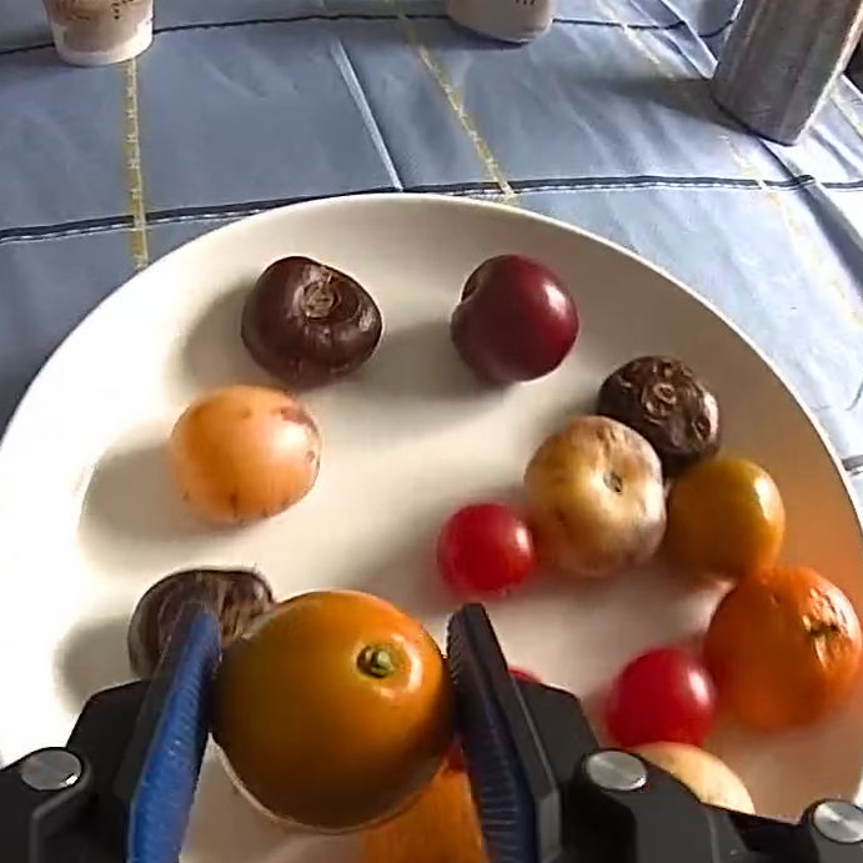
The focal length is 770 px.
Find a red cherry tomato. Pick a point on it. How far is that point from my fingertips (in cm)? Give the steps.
Where the fingertips would meet: pixel (328, 638), depth ≈ 13.1 cm
Red cherry tomato: pixel (482, 541), depth ≈ 19.3 cm
Forward = object depth - fingertip depth = 19.3 - 13.1 = 6.2 cm
Right of the fingertips ≈ 3.9 cm
Down from the fingertips ≈ -0.8 cm
Straight-line distance = √(forward² + right² + down²) = √(6.2² + 3.9² + (-0.8)²) = 7.4 cm
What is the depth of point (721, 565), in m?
0.194
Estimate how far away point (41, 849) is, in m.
0.065
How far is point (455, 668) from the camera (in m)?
0.110
